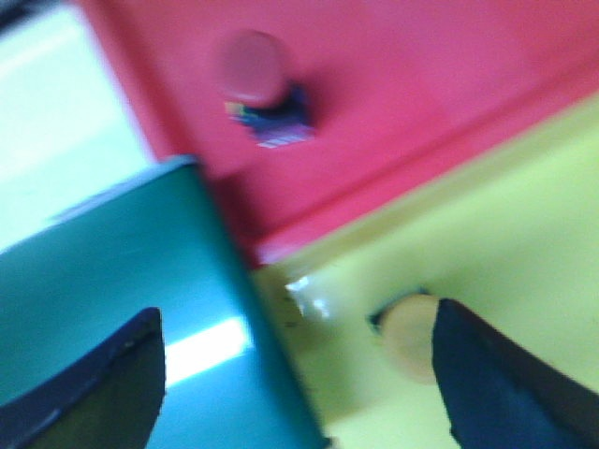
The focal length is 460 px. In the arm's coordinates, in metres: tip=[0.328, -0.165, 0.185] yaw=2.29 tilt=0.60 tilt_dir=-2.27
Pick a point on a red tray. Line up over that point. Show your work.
Red tray: pixel (416, 84)
Spot straight below the gripper: (336, 328)
Gap right in the image ≈ 0.057 m
Gap up in the image ≈ 0.148 m
Image right, in the arm's axes = (cos(yaw), sin(yaw)) = (cos(2.29), sin(2.29)) = (-0.659, 0.752)
Image up, in the arm's axes = (-sin(yaw), cos(yaw)) = (-0.752, -0.659)
Move = gap right · image right + gap up · image up = 0.057 · (-0.659, 0.752) + 0.148 · (-0.752, -0.659) = (-0.149, -0.055) m
Goal = tip + move = (0.328, -0.165) + (-0.149, -0.055) = (0.179, -0.220) m
Length of the move = √((-0.149)² + (-0.055)²) = 0.159 m
Lined up before the move (within 0.02 m)? 0.159 ≥ 0.02, so no
